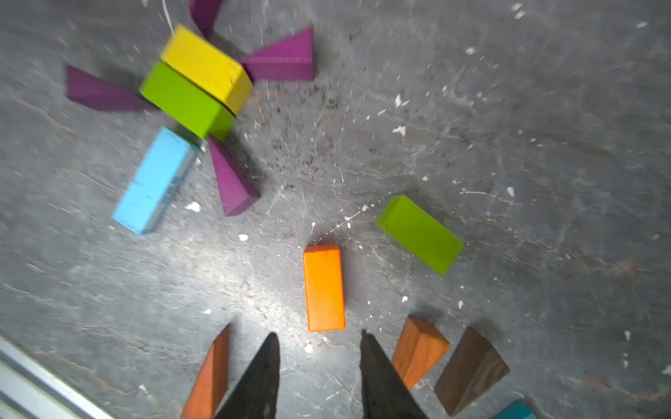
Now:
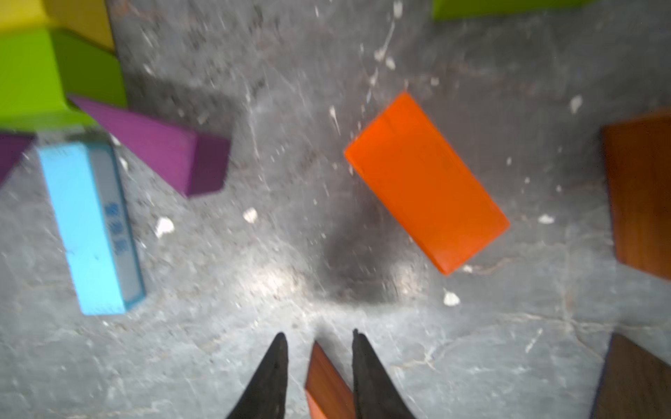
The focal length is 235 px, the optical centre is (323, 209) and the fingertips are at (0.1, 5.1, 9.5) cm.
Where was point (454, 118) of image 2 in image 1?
[359, 267]
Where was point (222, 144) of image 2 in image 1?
[255, 195]
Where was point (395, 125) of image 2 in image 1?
[327, 257]
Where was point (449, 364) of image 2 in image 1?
[287, 383]
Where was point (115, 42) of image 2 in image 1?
[239, 112]
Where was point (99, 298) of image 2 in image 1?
[130, 217]
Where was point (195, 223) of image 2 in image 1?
[212, 218]
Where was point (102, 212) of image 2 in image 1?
[170, 179]
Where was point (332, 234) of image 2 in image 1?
[276, 276]
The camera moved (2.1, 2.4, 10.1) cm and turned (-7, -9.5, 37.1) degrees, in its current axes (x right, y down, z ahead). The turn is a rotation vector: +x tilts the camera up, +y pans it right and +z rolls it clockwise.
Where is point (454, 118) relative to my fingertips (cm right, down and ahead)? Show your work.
Match in image 1: (359, 267)
Lens distortion: small, but non-square pixels can throw off triangulation
Depth ≈ 10.7 cm
Right of the camera ≈ 6.0 cm
Down from the camera ≈ -3.9 cm
From the fingertips = (right, down, depth) - fingertips = (6.0, -3.9, 10.7) - (0.1, 5.1, 9.5) = (5.9, -9.0, 1.2) cm
Would the fingertips close on that exact spot? no
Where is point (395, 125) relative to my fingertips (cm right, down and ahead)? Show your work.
Match in image 1: (327, 257)
Lens distortion: small, but non-square pixels can throw off triangulation
Depth ≈ 8.7 cm
Right of the camera ≈ 2.7 cm
Down from the camera ≈ -2.9 cm
From the fingertips = (right, down, depth) - fingertips = (2.7, -2.9, 8.7) - (0.1, 5.1, 9.5) = (2.6, -8.0, -0.8) cm
Would the fingertips close on that exact spot? no
